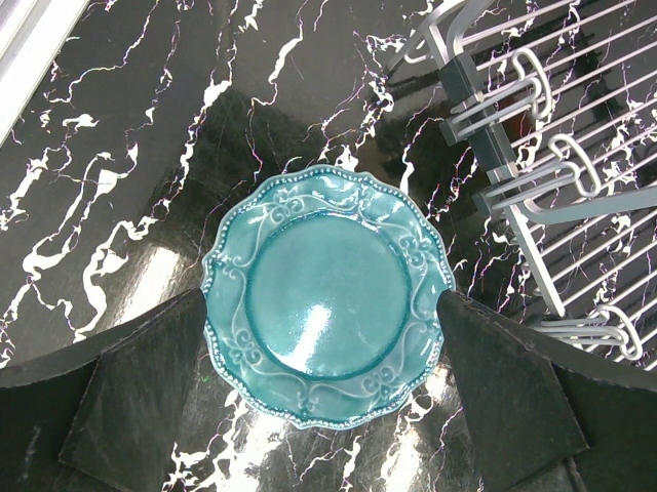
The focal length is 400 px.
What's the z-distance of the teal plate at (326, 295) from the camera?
33.0 centimeters

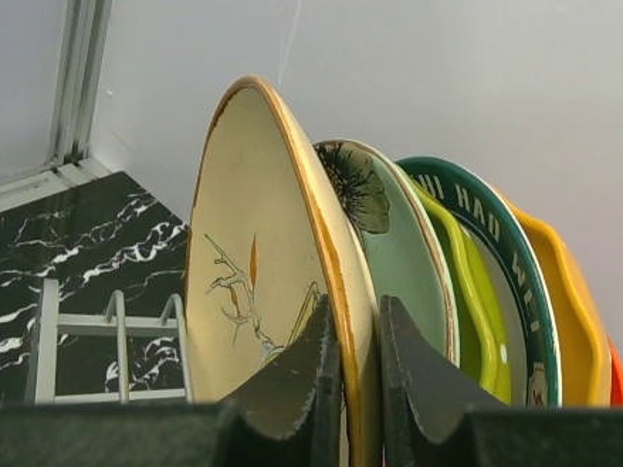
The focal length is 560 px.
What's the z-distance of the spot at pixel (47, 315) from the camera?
25.9 centimeters

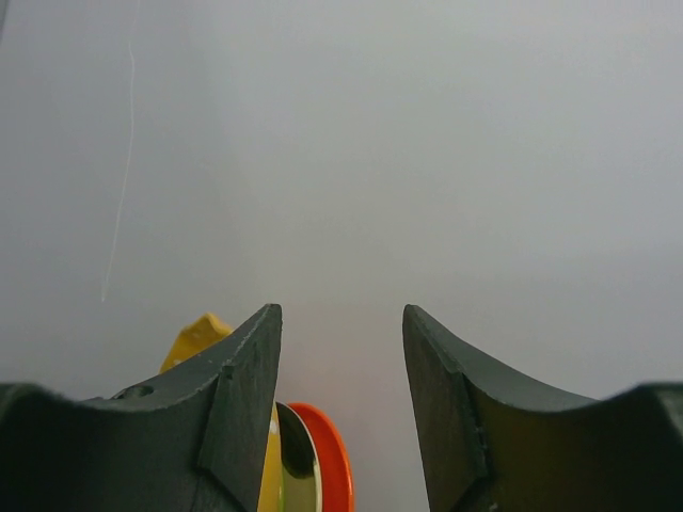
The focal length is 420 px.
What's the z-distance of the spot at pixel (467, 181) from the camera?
34.3 centimeters

